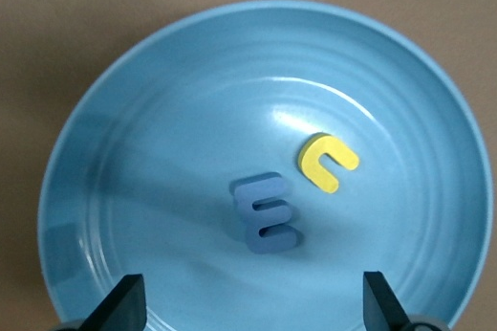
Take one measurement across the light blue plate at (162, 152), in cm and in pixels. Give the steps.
Real span ≈ 18.7 cm
Edge pixels: (42, 185), (491, 185)
Apparent span = 491 − 42 = 449 px
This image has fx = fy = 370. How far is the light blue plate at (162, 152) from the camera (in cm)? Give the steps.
Depth = focal length × real span ÷ apparent span = 370 × 18.7 ÷ 449 = 15.4 cm
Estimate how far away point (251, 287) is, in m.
0.185
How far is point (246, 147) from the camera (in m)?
0.171
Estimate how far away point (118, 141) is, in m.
0.157
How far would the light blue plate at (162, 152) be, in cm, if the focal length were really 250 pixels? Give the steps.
Depth = focal length × real span ÷ apparent span = 250 × 18.7 ÷ 449 = 10.4 cm
